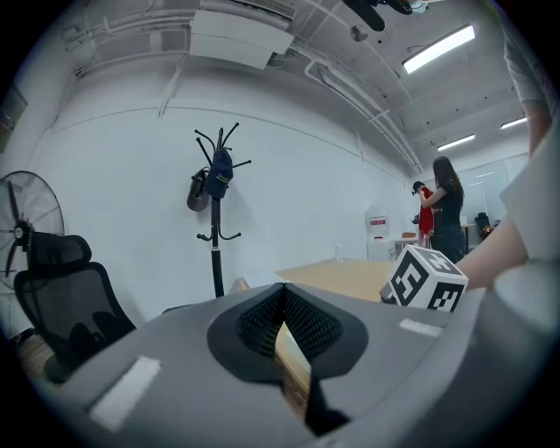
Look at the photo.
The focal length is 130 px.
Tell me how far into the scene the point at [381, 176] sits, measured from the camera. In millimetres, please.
The camera is 2044 millimetres from the point at [381, 176].
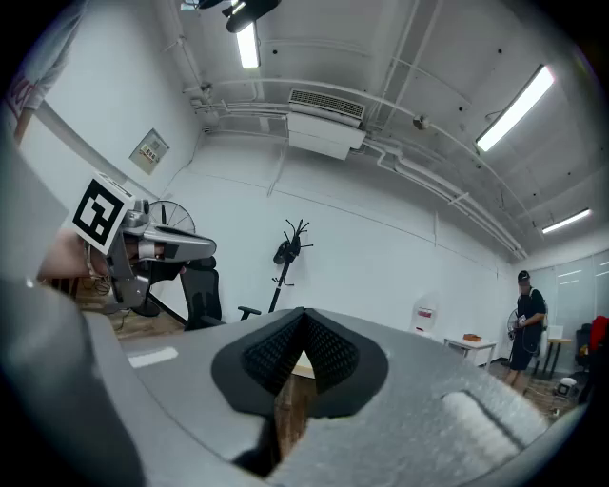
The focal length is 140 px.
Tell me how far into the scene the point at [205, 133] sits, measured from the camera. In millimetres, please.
The camera is 2045 millimetres from the point at [205, 133].
